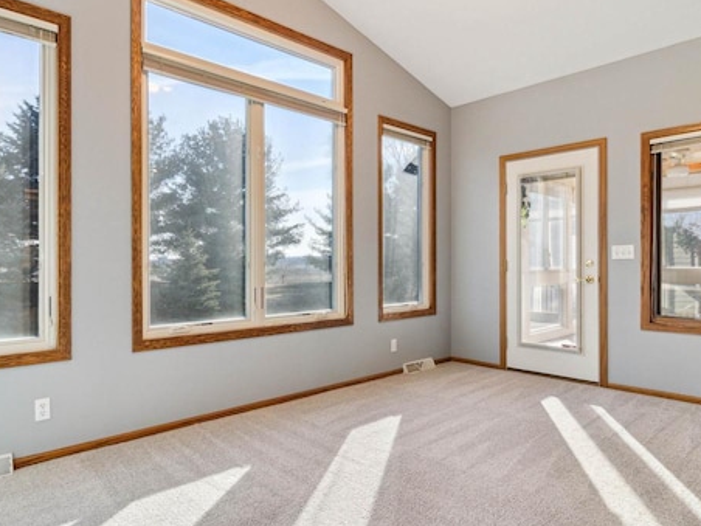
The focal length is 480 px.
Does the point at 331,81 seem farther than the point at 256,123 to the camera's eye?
Yes

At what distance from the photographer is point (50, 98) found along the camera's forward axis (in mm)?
2608

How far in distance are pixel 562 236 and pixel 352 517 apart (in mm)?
3599

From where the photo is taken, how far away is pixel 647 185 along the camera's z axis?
427 centimetres

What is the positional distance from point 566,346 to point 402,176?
2.25 m

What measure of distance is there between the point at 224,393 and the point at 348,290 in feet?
4.77

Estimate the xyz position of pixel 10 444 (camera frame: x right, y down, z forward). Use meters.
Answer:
(-1.82, 0.97, 2.41)

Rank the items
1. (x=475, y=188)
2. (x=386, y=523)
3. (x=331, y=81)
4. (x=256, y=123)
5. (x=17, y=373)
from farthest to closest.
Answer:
(x=475, y=188)
(x=331, y=81)
(x=256, y=123)
(x=17, y=373)
(x=386, y=523)

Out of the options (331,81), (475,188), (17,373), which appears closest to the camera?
(17,373)

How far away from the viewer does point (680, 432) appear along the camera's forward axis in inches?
133

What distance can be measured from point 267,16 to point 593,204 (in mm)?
3245

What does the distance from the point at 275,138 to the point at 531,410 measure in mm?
2861

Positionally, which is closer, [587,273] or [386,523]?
[386,523]

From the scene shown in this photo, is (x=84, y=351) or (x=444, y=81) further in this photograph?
(x=444, y=81)

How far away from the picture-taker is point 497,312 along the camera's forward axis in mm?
5170

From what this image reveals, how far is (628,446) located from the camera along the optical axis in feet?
10.2

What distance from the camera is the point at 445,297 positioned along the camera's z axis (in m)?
5.46

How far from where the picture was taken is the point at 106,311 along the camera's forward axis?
9.16 ft

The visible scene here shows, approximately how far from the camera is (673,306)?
4233mm

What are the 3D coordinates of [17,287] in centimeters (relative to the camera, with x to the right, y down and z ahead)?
(-185, 14, 253)

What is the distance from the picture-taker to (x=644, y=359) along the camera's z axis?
170 inches

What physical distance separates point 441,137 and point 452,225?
0.97 metres

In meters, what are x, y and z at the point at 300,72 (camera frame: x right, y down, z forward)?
(-0.44, -1.60, 4.06)
